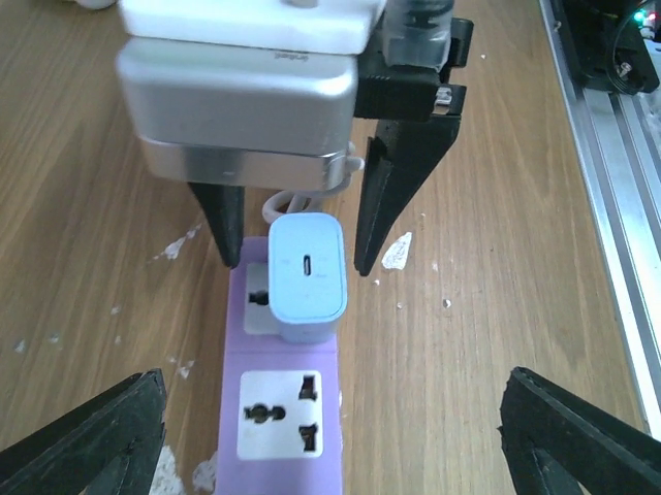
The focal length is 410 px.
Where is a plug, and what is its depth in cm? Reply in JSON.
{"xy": [306, 241], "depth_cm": 15.1}
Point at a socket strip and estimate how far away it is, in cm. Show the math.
Position in the image: (258, 358)
Opposite edges: (224, 366), (337, 366)
Size in pixels = 337 − 224 = 113 px
Actual size ≈ 4.7 cm
Depth = focal length × actual size ÷ size in pixels = 410 × 4.7 ÷ 113 = 17.1 cm
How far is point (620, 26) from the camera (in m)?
0.322
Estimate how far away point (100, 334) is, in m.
0.196
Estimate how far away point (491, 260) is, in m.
0.242
